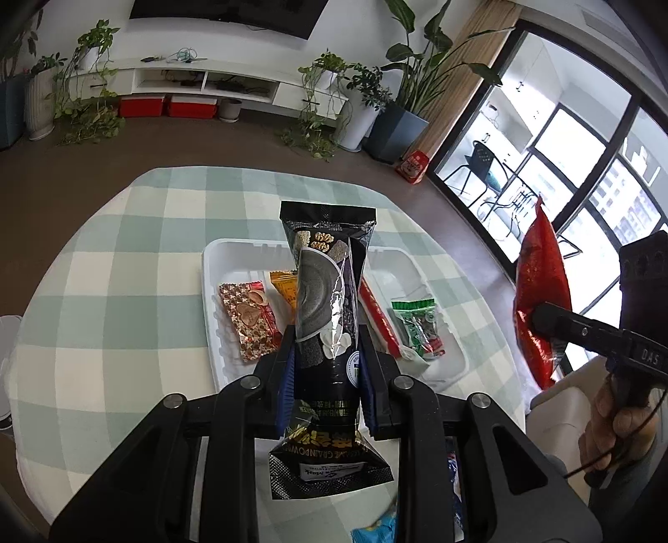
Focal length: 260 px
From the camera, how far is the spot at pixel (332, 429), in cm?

~8.6 cm.

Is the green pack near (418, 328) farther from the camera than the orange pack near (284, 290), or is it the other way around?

The green pack.

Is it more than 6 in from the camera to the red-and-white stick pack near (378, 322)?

Yes.

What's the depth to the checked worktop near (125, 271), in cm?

~23.1 cm.

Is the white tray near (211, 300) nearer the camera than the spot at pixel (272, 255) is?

Yes.

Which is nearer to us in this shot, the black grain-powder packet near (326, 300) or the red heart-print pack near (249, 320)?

The black grain-powder packet.

